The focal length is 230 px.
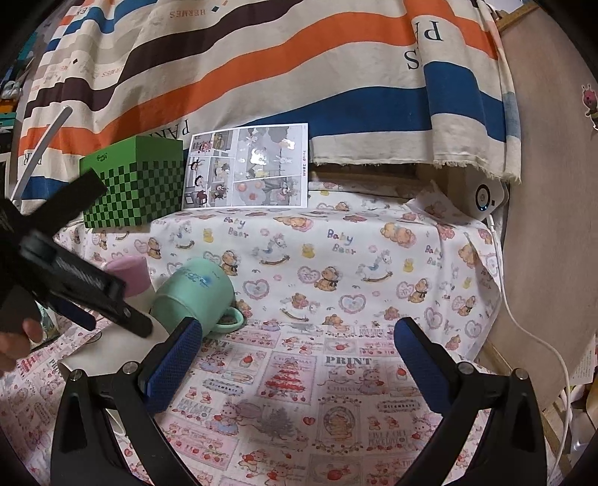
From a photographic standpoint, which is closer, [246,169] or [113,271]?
[113,271]

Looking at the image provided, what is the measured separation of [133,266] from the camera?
0.224m

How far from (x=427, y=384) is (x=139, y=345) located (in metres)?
0.201

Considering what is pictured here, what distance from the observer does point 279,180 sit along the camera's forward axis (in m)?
0.371

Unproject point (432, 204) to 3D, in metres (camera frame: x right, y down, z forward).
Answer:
(0.228, -0.080, 0.339)

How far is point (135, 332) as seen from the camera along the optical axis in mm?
137

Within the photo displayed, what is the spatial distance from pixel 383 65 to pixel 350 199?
22.4 cm

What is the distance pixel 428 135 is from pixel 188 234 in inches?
13.98

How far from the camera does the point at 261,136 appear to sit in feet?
1.225

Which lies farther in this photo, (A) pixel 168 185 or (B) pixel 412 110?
(A) pixel 168 185

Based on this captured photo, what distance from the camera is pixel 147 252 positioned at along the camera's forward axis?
0.308 m

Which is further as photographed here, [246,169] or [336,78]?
[246,169]

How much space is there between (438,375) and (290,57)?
0.459 m

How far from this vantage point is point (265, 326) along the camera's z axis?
31.0cm

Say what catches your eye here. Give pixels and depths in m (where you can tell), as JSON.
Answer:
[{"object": "white cable", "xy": [527, 333]}, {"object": "nursery-print cloth", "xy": [336, 269], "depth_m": 0.286}, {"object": "green cup", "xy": [194, 292], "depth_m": 0.243}]

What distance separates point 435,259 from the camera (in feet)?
0.886

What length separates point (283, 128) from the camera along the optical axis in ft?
1.221

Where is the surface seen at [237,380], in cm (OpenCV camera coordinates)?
(-6.4, 13.5, 20.8)
